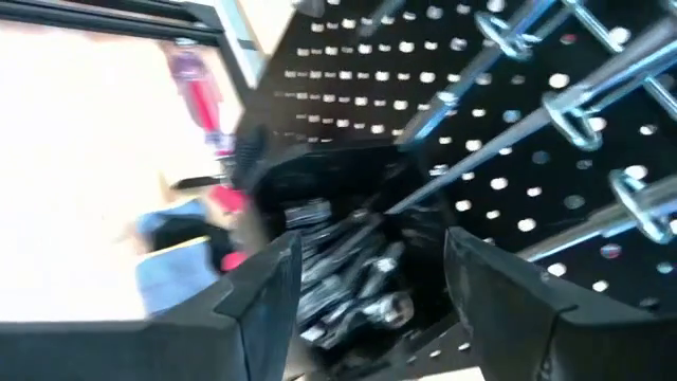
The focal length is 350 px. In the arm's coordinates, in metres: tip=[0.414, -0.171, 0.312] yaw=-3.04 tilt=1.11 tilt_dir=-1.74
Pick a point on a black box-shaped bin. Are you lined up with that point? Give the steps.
Black box-shaped bin: at (348, 254)
Spot straight below the gripper: below the picture
Offset right in the picture: about 0.032 m
Offset up in the picture: about 0.039 m
Picture right, in the arm's axes = (cos(yaw), sin(yaw)) = (cos(-3.04), sin(-3.04)) = (-0.995, -0.101)
Picture up, in the arm's axes = (-sin(yaw), cos(yaw)) = (0.101, -0.995)
Move = offset right * picture right + offset up * picture up = 0.032 * (-0.995, -0.101) + 0.039 * (0.101, -0.995) = (-0.028, -0.042) m
Target = tip + move = (0.414, -0.171) + (-0.028, -0.042) = (0.386, -0.213) m
Distance to move = sqrt((-0.028)^2 + (-0.042)^2) = 0.050 m
Lined up (within 0.02 m)? 0.050 >= 0.02, so no
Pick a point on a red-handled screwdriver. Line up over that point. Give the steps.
Red-handled screwdriver: at (201, 91)
Spot straight below the gripper: below the picture
Offset right in the picture: about -0.071 m
Offset up in the picture: about 0.167 m
Picture right, in the arm's axes = (cos(yaw), sin(yaw)) = (cos(-3.04), sin(-3.04)) = (-0.995, -0.101)
Picture up, in the arm's axes = (-sin(yaw), cos(yaw)) = (0.101, -0.995)
Move = offset right * picture right + offset up * picture up = -0.071 * (-0.995, -0.101) + 0.167 * (0.101, -0.995) = (0.088, -0.159) m
Target = tip + move = (0.414, -0.171) + (0.088, -0.159) = (0.502, -0.330) m
Distance to move = sqrt(0.088^2 + (-0.159)^2) = 0.182 m
Lined up to begin with (within 0.02 m)? 0.182 >= 0.02, so no
